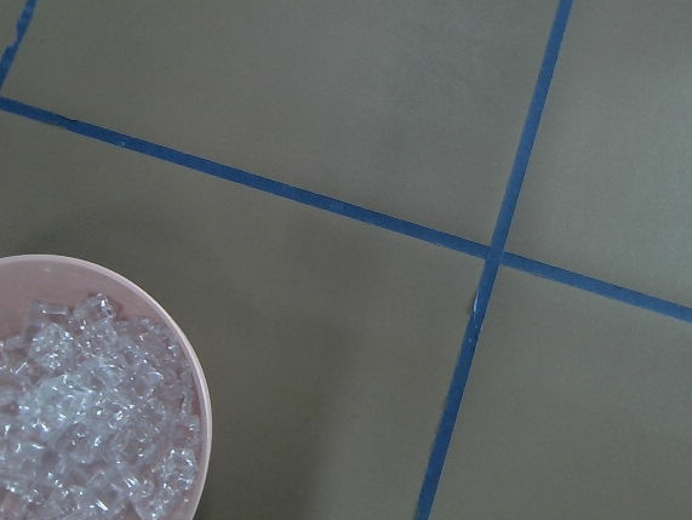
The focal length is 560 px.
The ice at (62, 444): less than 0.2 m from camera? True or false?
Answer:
False
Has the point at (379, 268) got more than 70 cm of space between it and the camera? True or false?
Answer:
False
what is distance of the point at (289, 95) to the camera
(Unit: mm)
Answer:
That's 428 mm.
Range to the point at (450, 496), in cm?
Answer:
Its depth is about 38.7 cm.
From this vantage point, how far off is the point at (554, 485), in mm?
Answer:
It's 387 mm away.
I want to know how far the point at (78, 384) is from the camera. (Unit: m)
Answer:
It's 0.345 m away.
